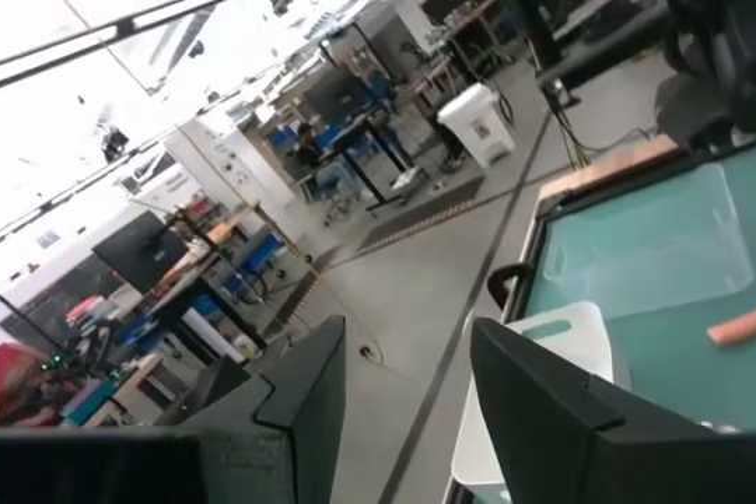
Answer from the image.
my fingertips and the orange handle, less than 10 inches apart? Answer yes or no.
No.
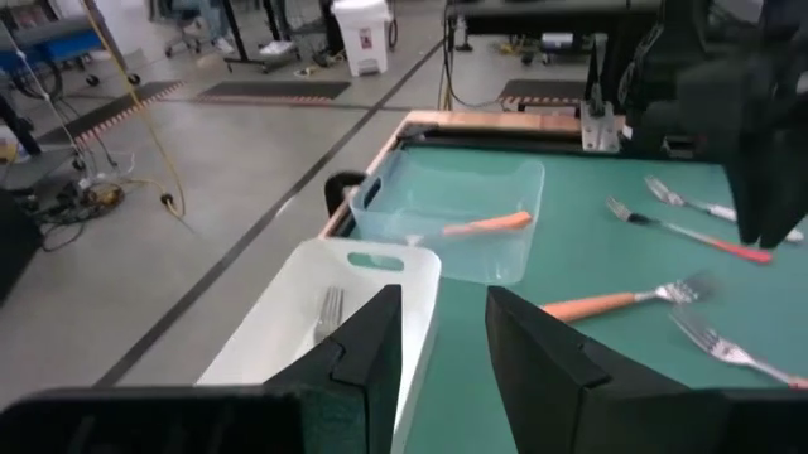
my fingertips and the orange handle at (576, 309), less than 30 inches apart? Answer yes or no.
Yes.
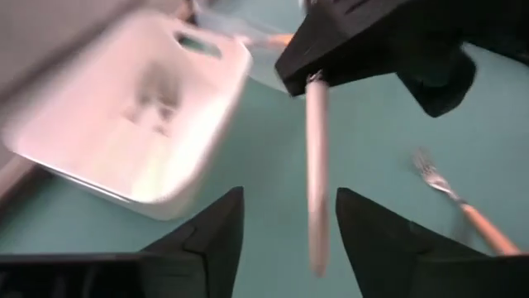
my fingertips and the metal-tined fork at (498, 241), less than 19 inches apart? Answer yes or no.
Yes.
